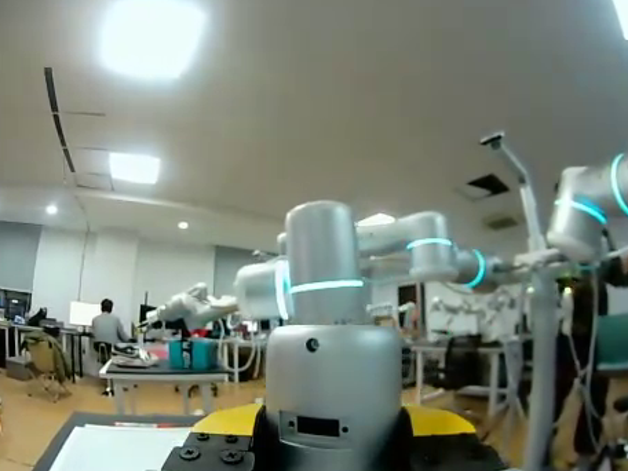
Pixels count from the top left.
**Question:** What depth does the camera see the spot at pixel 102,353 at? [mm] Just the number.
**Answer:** 2832

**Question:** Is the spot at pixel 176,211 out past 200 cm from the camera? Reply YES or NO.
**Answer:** YES

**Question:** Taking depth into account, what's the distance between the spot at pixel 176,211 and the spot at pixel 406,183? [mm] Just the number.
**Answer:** 3075

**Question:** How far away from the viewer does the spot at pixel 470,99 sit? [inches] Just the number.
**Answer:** 72.6

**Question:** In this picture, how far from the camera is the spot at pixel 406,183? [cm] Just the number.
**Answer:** 327.8

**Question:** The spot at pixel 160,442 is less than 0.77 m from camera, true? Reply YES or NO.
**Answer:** YES

